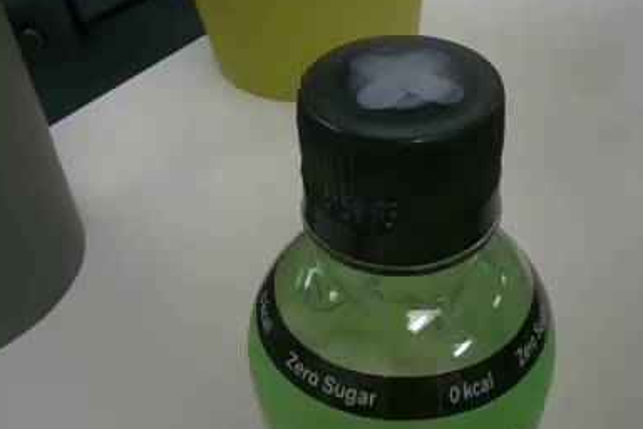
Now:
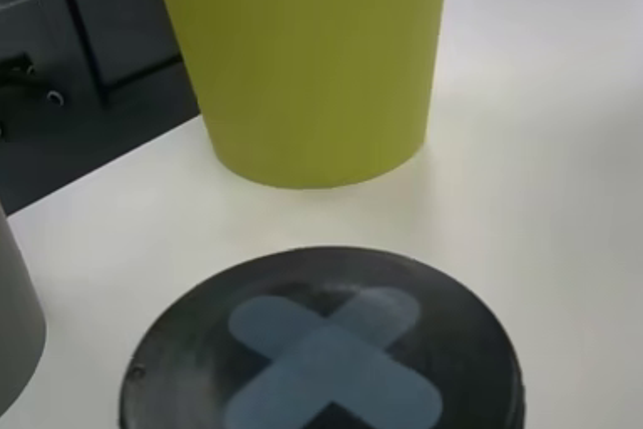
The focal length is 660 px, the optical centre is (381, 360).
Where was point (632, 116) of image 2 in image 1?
[612, 25]
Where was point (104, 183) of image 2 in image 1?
[119, 102]
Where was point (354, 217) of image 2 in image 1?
hidden
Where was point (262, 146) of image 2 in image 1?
[267, 61]
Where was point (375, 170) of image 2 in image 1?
hidden
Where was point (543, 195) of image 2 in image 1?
[528, 100]
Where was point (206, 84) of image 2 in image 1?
[212, 2]
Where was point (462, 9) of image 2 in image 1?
out of view
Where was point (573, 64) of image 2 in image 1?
out of view
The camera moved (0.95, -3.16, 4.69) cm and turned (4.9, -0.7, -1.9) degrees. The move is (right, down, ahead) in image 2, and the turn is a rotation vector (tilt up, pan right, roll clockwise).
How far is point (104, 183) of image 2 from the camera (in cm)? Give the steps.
Same point in image 1: (119, 102)
Lens distortion: small
Without the rotation = (119, 102) rotated by (-4.9, 0.7, 1.9) degrees = (143, 158)
Parallax in x = 143 - 104 = 39 px
Pixels from centre = 143 - 381 = -238 px
Depth = (focal length × move right - pixels from centre × move ahead) / parallax = (660 × 0.95 - (-238) × 4.69) / 39 = (627 - (-1116.22)) / 39 = 1743.22 / 39 = 44.7 cm
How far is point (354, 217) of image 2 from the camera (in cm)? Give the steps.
Same point in image 1: hidden, so can't triangulate
Depth by eye ≈ 41.4 cm
